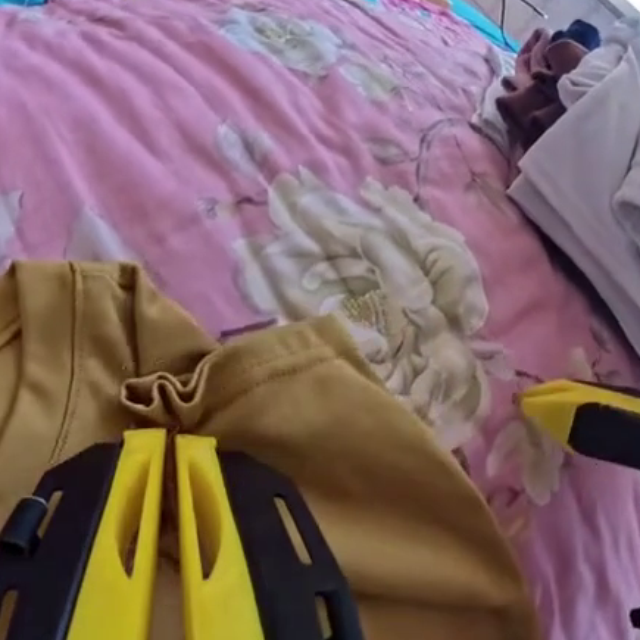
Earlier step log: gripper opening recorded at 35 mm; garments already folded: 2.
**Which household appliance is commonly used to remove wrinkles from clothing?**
A clothes iron

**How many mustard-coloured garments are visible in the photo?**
There is one mustard-coloured garment.

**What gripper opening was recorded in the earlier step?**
35 mm

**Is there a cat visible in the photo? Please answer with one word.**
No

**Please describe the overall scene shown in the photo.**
A mustard-coloured garment lies on a pink, floral-patterned bed covering, with yellow and black gripper parts in the foreground. Other fabric items in pale and dark colours are piled at the upper right.

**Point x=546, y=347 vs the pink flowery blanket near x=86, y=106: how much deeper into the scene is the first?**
10.0 cm

